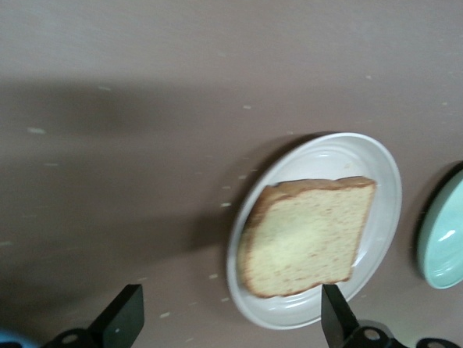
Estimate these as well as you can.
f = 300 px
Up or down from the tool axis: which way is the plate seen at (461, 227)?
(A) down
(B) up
A
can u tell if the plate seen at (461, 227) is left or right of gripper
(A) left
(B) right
B
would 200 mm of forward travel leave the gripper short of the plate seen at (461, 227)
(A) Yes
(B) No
A
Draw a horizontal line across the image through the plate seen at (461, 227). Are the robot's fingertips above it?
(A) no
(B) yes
A
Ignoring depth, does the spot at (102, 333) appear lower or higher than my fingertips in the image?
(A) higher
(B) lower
B
